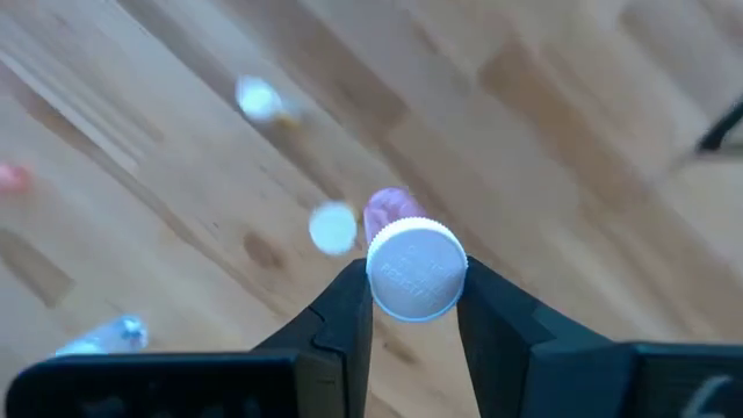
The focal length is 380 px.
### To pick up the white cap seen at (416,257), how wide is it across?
Measured across, the white cap seen at (416,257) comes to 25 millimetres.

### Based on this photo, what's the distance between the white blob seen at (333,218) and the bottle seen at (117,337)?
The distance from the white blob seen at (333,218) to the bottle seen at (117,337) is 206 millimetres.

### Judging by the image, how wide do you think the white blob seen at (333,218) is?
The white blob seen at (333,218) is approximately 27 millimetres in width.

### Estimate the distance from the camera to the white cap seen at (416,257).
The white cap seen at (416,257) lies at roughly 94 millimetres from the camera.

